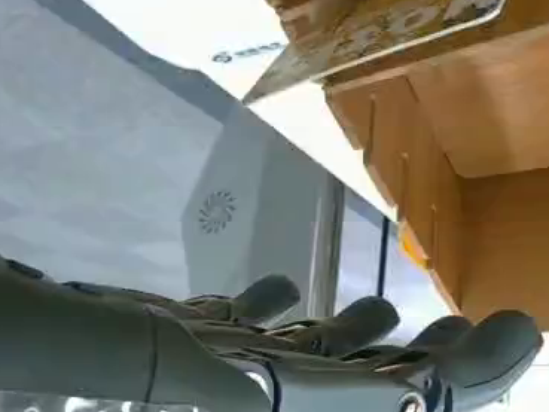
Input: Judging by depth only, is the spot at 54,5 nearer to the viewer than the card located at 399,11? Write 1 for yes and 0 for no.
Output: 0
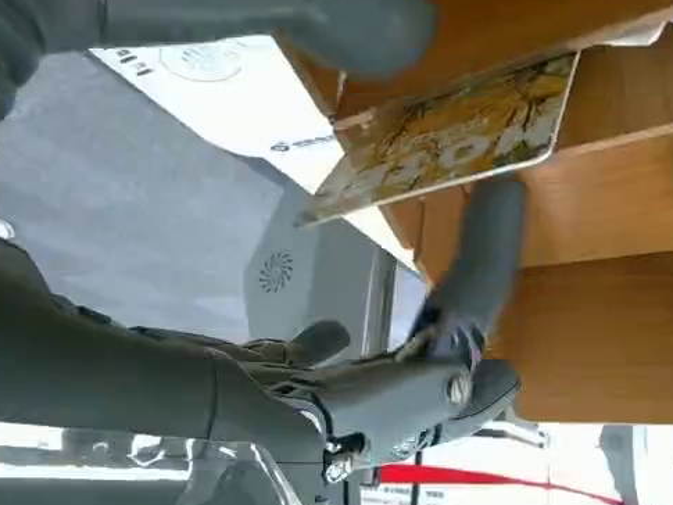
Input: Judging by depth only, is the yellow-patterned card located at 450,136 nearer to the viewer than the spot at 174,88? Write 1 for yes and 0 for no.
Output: 1
